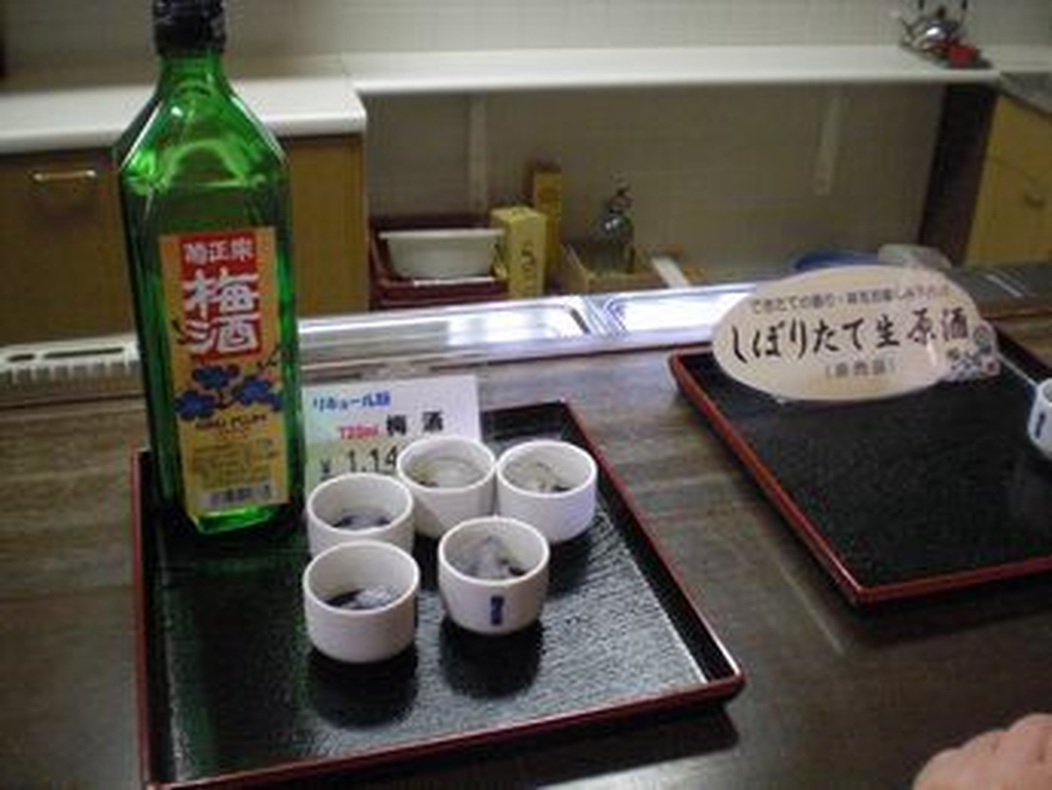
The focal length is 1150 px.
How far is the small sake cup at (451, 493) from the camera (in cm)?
64.3
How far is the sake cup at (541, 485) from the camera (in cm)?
64.5
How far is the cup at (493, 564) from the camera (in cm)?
57.9
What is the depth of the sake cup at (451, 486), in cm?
64.3
